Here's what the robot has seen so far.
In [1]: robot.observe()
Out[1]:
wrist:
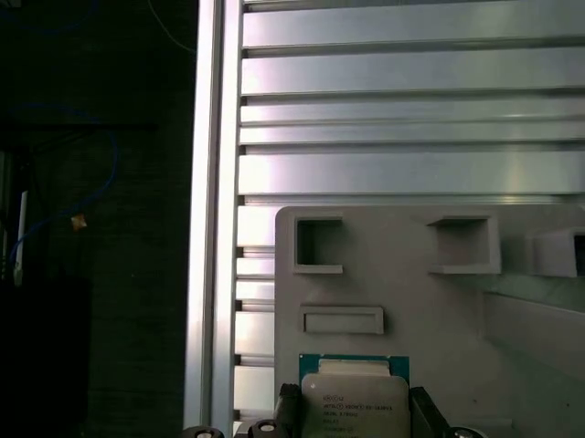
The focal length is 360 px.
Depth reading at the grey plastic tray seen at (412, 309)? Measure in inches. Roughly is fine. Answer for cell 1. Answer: ~10 inches
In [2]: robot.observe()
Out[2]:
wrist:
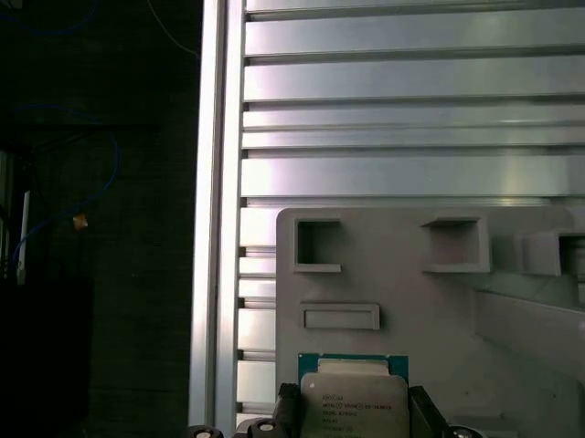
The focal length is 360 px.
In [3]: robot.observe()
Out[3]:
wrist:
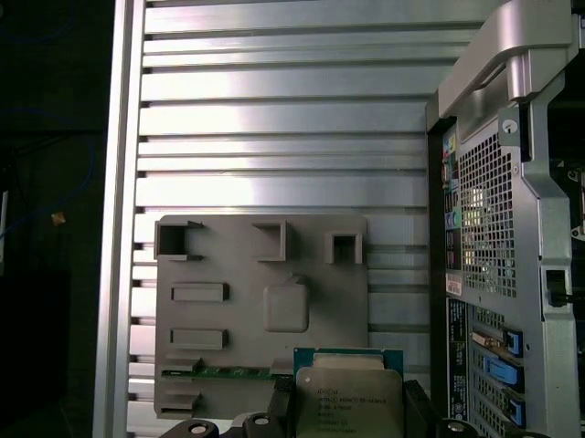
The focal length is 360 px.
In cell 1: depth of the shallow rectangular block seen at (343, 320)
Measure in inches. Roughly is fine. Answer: ~10 inches
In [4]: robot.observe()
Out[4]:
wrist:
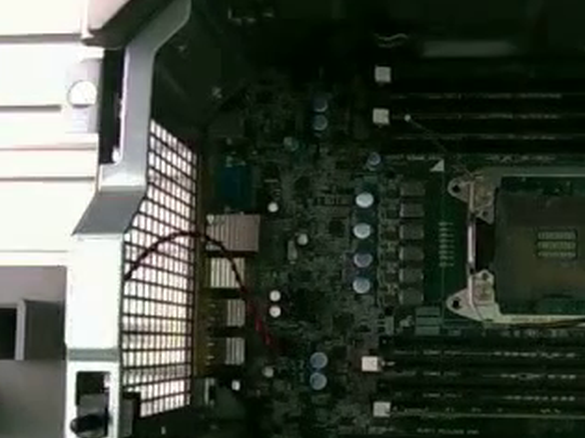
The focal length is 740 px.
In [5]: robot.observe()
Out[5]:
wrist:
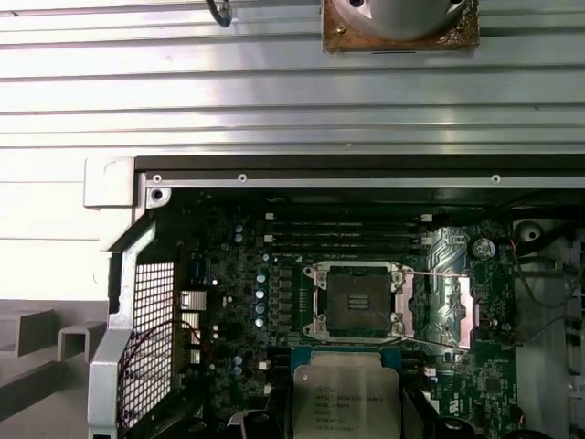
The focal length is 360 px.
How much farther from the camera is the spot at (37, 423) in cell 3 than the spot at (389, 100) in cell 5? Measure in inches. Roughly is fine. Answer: 33 inches
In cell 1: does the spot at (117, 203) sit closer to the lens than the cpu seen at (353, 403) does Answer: no
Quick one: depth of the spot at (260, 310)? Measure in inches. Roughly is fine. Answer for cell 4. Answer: ~14 inches
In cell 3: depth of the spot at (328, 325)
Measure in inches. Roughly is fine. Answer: ~14 inches
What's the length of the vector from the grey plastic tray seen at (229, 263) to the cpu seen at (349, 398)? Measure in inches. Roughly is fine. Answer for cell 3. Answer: ~10 inches
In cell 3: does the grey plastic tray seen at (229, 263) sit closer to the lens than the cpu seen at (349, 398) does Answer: no
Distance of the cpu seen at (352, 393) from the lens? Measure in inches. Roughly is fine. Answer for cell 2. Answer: ~5 inches
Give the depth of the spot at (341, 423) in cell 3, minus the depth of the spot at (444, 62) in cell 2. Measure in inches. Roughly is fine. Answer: -6 inches
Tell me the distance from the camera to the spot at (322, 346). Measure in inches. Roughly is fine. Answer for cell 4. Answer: ~14 inches
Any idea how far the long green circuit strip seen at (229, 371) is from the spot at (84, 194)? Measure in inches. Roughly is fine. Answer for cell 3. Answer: ~46 inches
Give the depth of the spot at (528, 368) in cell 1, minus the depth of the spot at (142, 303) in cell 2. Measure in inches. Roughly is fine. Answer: -35 inches
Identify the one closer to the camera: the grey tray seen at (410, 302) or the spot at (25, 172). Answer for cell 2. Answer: the grey tray seen at (410, 302)
